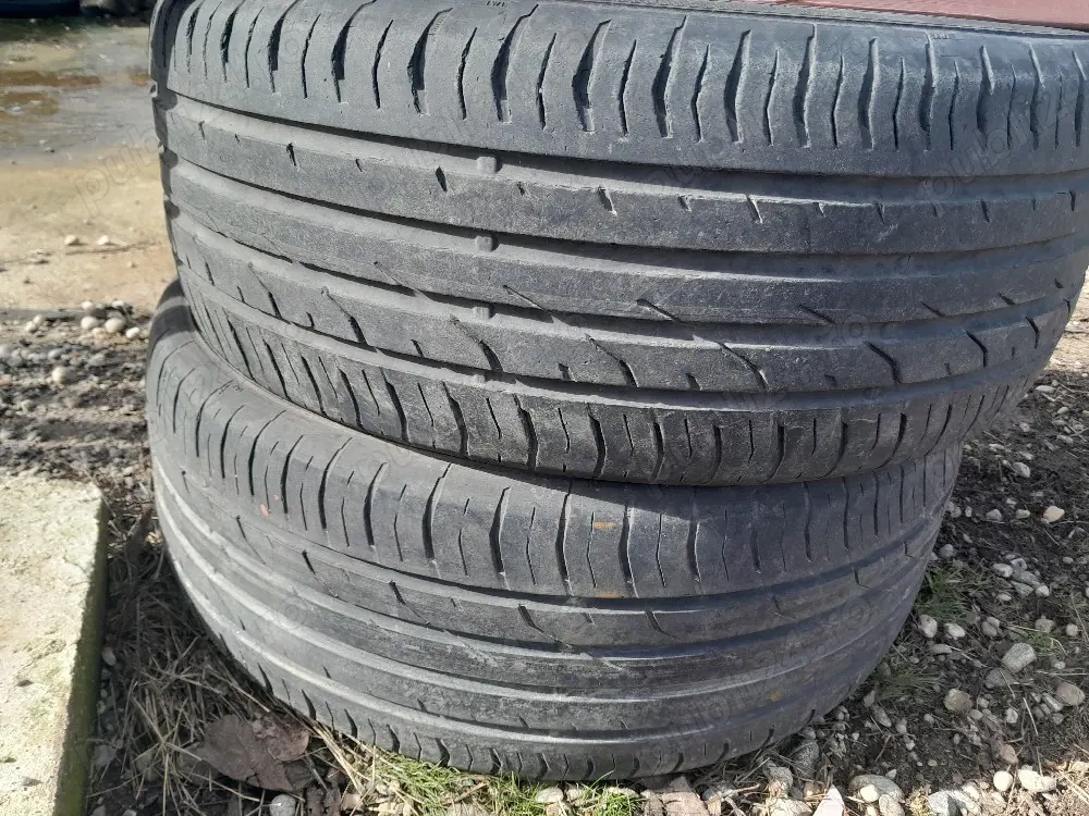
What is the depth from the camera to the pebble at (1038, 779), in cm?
55.5
